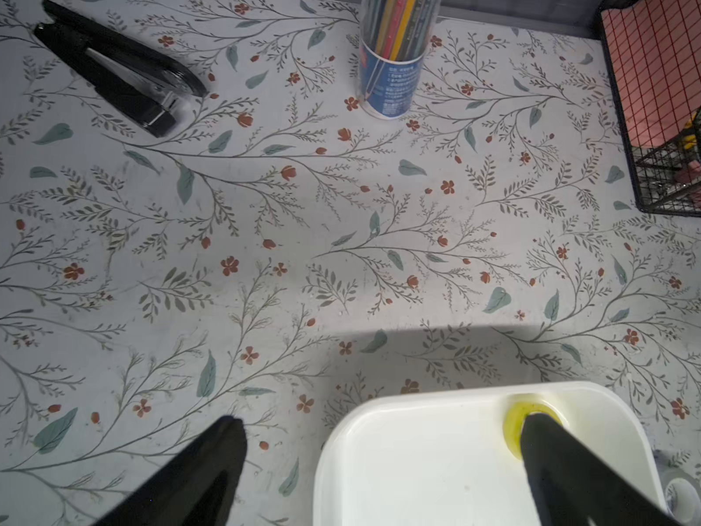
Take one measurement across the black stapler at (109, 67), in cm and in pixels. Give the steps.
True size ~ 5.5 cm
Edge pixels: (95, 89), (130, 39)
Apparent size = sqrt((130 - 95)**2 + (89 - 39)**2) = 61 px
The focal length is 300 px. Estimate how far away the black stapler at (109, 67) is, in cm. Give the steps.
Depth = focal length * true size / apparent size = 300 * 5.5 / 61 = 27.0 cm
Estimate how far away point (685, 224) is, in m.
0.359
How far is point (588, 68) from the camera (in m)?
0.407
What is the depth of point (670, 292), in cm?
33.1
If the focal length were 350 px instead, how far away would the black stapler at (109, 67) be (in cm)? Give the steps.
Depth = focal length * true size / apparent size = 350 * 5.5 / 61 = 31.6 cm
